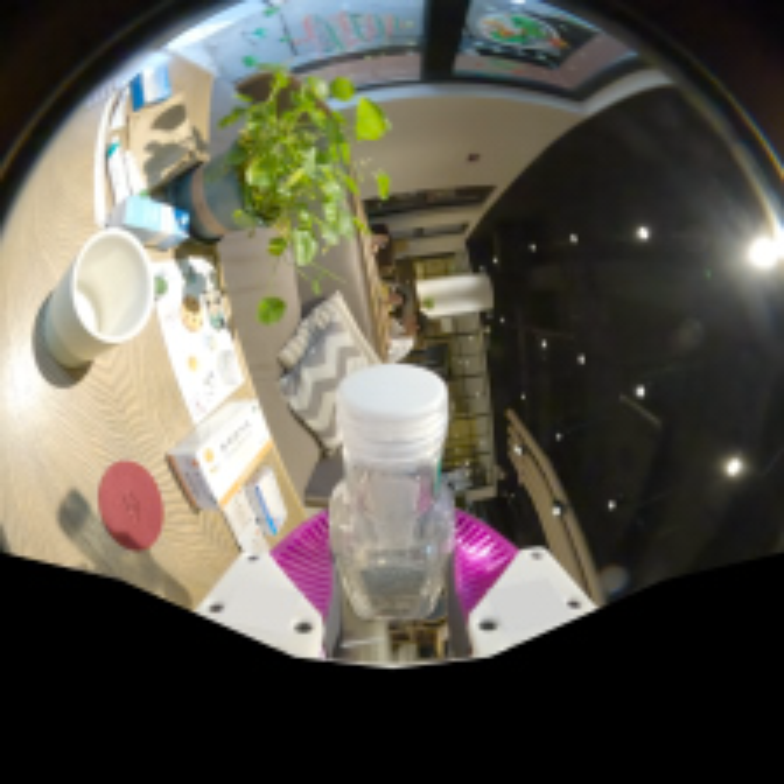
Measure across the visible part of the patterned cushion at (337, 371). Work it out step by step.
Physical span ≈ 36.3 cm
Opposite edges: (304, 420), (356, 345)
Span in pixels = √((356 − 304)² + (420 − 345)²) = 91 px
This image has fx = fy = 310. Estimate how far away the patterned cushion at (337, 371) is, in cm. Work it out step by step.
Distance = focal length × physical span ÷ span in pixels = 310 × 36.3 ÷ 91 = 123.7 cm
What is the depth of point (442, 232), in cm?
529.7
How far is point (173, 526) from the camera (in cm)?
24.2
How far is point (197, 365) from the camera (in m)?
0.342
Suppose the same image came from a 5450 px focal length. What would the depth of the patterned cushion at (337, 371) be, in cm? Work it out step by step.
Distance = focal length × physical span ÷ span in pixels = 5450 × 36.3 ÷ 91 = 2174.0 cm
